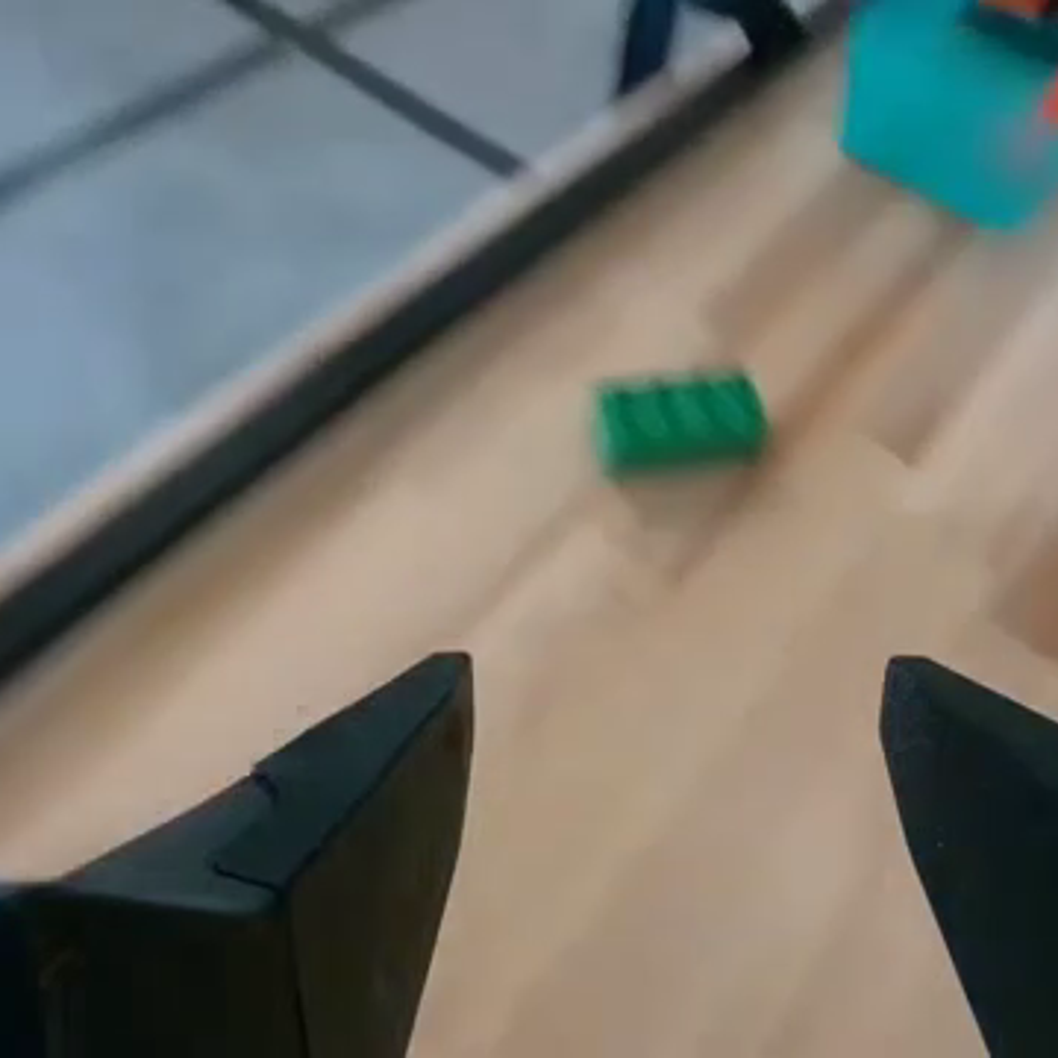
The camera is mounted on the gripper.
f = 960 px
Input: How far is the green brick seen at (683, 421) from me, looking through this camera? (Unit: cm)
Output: Around 36.8 centimetres
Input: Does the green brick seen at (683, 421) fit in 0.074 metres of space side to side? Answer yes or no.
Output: Yes
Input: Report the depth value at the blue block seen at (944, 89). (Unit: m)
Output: Around 0.447 metres
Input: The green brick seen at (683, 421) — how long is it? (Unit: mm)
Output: Around 66 millimetres
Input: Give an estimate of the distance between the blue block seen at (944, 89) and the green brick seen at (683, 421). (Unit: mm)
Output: Around 226 millimetres
